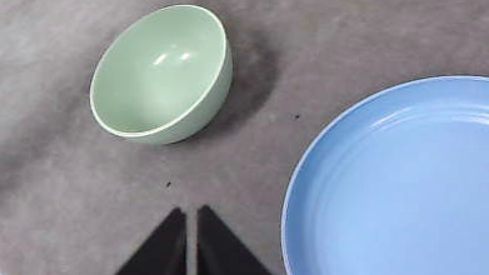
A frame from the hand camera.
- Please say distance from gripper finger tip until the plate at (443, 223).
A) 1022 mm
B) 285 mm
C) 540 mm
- B
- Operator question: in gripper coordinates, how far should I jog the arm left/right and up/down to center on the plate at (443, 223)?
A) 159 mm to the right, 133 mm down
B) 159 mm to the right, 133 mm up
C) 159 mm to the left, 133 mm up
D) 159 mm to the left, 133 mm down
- A
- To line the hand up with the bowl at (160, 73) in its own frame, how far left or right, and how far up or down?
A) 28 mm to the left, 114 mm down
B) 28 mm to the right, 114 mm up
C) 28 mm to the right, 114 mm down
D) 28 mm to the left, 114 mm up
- A
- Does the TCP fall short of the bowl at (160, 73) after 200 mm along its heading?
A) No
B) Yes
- B
